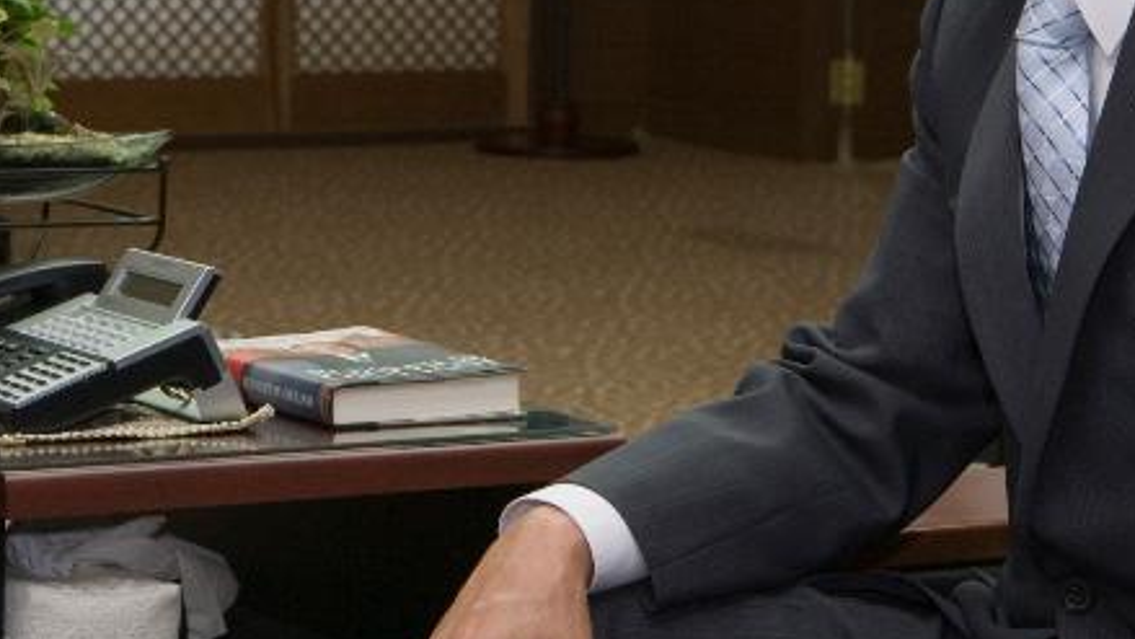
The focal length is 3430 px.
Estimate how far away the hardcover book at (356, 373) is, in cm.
295.5
